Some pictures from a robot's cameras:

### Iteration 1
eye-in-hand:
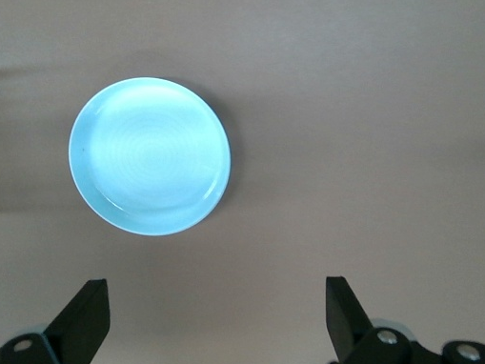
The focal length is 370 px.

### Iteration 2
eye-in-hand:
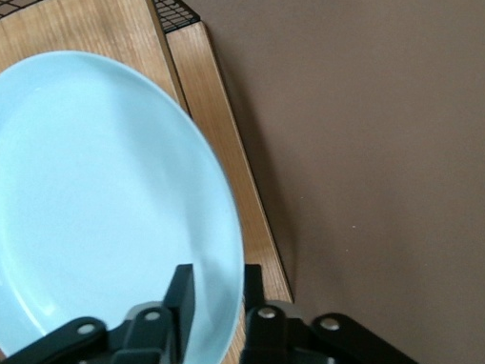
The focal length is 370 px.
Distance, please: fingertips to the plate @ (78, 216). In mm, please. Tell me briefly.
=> That's about 90 millimeters.
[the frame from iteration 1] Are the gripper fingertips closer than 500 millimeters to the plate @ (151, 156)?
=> yes
